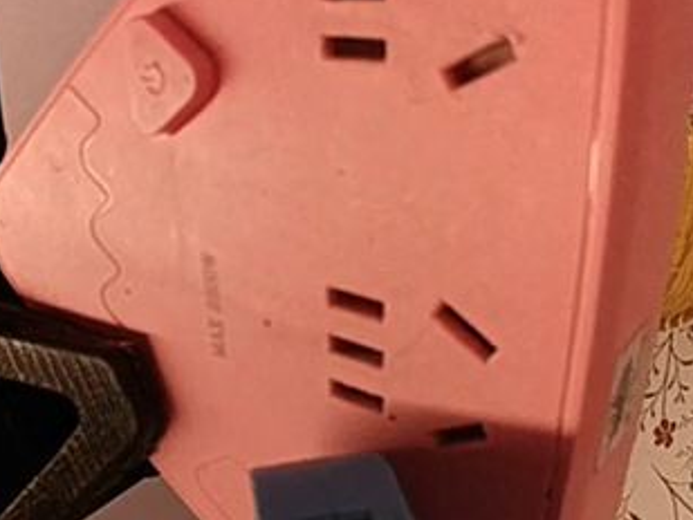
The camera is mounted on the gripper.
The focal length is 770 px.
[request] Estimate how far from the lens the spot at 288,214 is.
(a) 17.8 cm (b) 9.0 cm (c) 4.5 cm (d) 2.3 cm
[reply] b
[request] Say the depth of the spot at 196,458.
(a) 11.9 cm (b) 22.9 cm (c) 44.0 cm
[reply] a
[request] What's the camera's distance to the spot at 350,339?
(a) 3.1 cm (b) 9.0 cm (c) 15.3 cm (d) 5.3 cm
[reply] b
